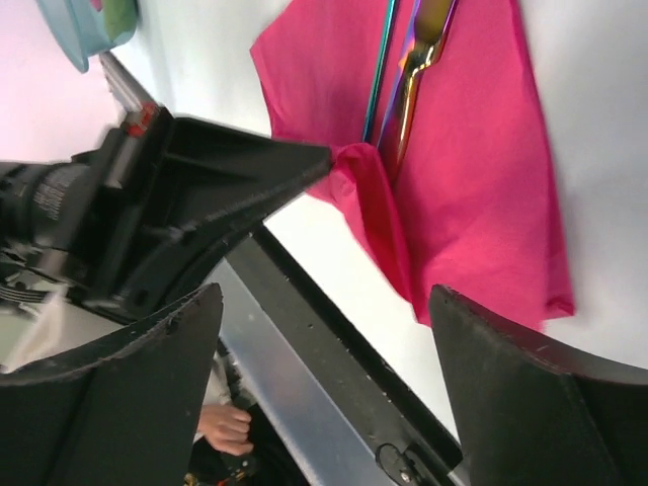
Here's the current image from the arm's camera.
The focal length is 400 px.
- Which is closest to the camera between the point at 220,193 and the point at 582,470? Tell me briefly.
- Going with the point at 582,470.
- does the point at 468,163 sit further than 9.1 in away from the lens
- no
- Depth-wise, which is further back, the point at 419,105 or the point at 626,266? Tell me briefly.
- the point at 419,105
- Estimate the distance from the camera to the point at 582,311. Tell me briefly.
- Maybe 6.6 in.
- Range to the point at 238,161? Tell me briefly.
- Close to 8.0 in.
- What distance is there between the point at 582,311 and the point at 419,105? Tell me briefly.
- approx 4.7 in
